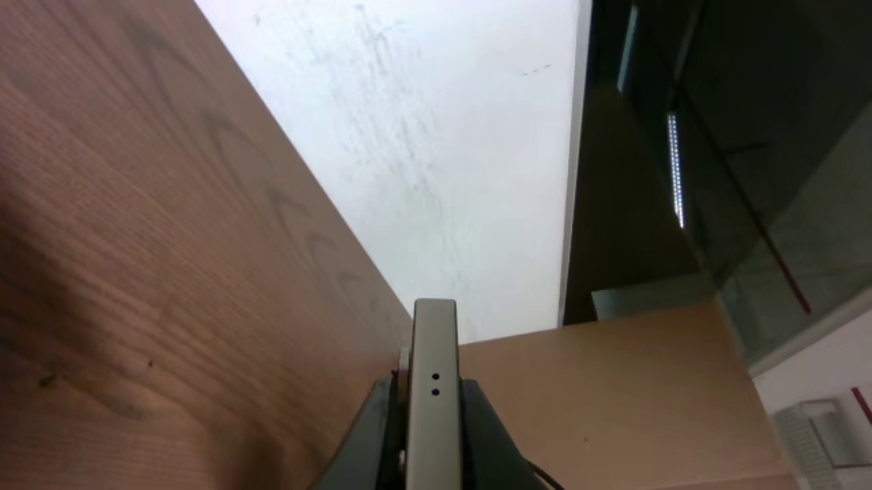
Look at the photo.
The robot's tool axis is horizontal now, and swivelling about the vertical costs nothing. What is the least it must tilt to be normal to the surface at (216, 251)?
90°
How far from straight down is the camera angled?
83°
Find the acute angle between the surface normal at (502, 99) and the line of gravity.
90°
